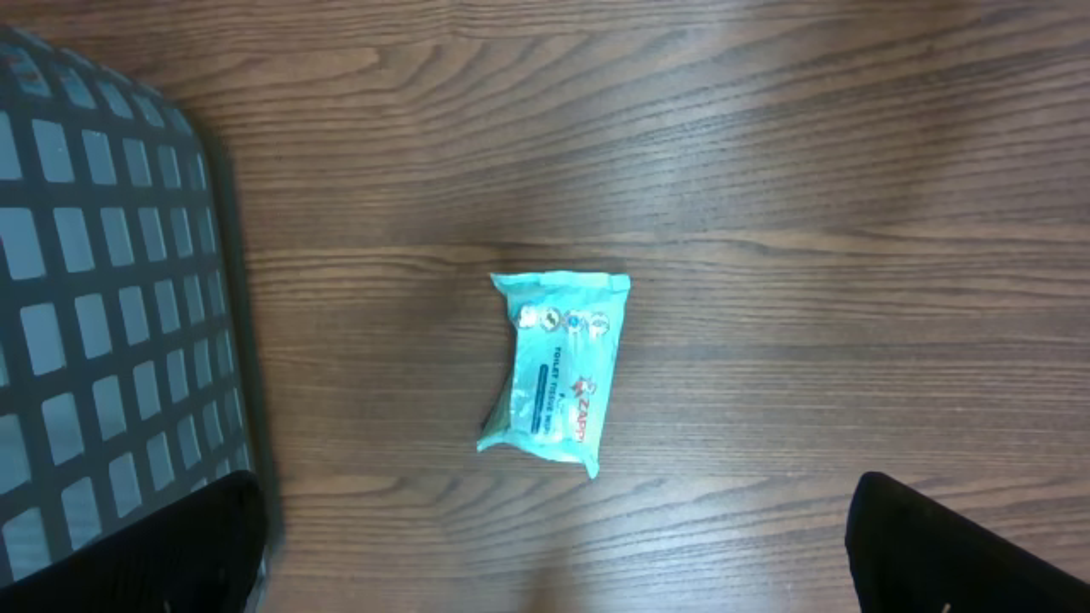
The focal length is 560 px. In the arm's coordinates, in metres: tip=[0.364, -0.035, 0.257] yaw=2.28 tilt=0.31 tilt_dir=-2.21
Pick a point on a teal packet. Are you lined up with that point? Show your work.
Teal packet: at (566, 305)
Going straight down, the gripper lands at: (576, 299)
Offset right in the picture ≈ -0.006 m
Offset up in the picture ≈ -0.004 m
Picture right, in the arm's axes = (cos(yaw), sin(yaw)) = (cos(2.28), sin(2.28)) = (-0.651, 0.759)
Picture up, in the arm's axes = (-sin(yaw), cos(yaw)) = (-0.759, -0.651)
Move = offset right · picture right + offset up · picture up = -0.006 · (-0.651, 0.759) + (-0.004) · (-0.759, -0.651) = (0.007, -0.002) m
New position = tip + move = (0.364, -0.035) + (0.007, -0.002) = (0.371, -0.037) m
Length of the move = √(0.007² + (-0.002)²) = 0.007 m
Lined up (within 0.02 m)? 0.007 < 0.02, so yes
